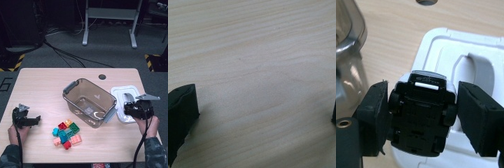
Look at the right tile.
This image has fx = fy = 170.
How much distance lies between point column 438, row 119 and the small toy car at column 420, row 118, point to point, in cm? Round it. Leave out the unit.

1

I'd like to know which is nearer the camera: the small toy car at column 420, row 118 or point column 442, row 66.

small toy car at column 420, row 118

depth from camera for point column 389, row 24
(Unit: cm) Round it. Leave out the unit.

32

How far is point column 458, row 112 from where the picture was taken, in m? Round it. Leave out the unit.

0.10

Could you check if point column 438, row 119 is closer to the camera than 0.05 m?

no

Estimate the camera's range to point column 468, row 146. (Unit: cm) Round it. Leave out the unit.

20

